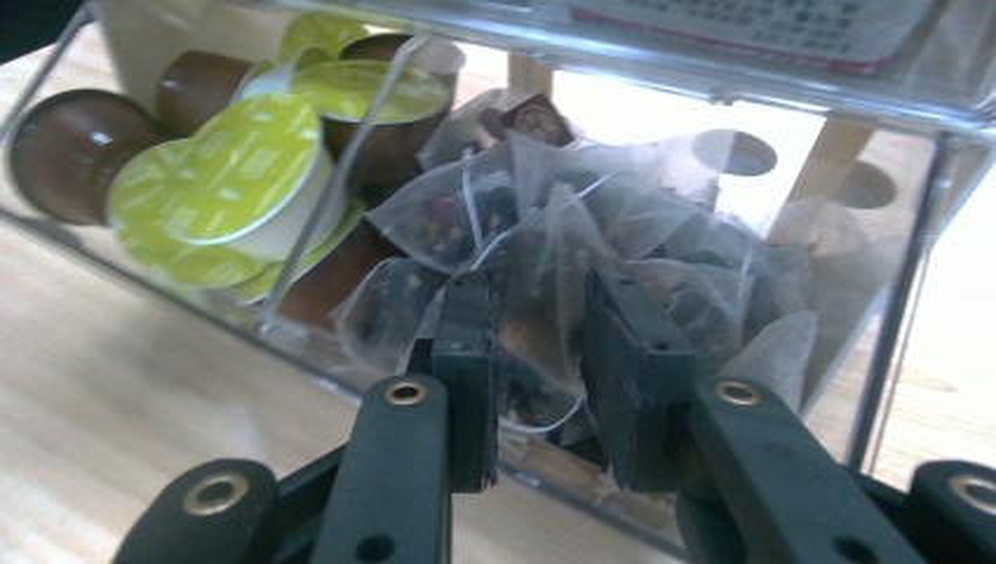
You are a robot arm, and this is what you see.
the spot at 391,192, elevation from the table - 7.7 cm
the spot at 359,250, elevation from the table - 6.5 cm
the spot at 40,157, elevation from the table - 8.2 cm
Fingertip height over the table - 8.9 cm
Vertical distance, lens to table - 17.7 cm
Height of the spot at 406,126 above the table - 9.0 cm
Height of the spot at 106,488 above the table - 0.0 cm
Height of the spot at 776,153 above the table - 0.0 cm
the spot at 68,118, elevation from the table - 8.9 cm
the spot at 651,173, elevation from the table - 7.8 cm
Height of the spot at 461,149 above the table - 8.3 cm
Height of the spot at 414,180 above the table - 7.7 cm
